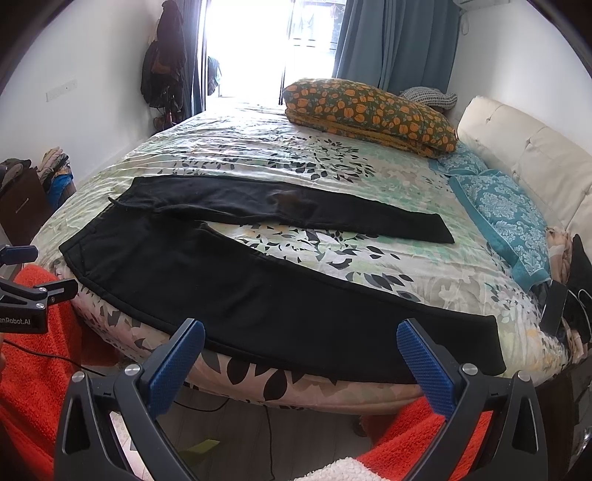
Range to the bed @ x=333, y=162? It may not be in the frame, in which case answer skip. 30.9 inches, roughly.
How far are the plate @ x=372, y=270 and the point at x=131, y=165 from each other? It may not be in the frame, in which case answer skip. skip
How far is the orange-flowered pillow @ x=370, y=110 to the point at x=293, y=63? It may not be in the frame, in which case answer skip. I'd say 73.6 inches.
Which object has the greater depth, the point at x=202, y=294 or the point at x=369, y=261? The point at x=369, y=261 is further.
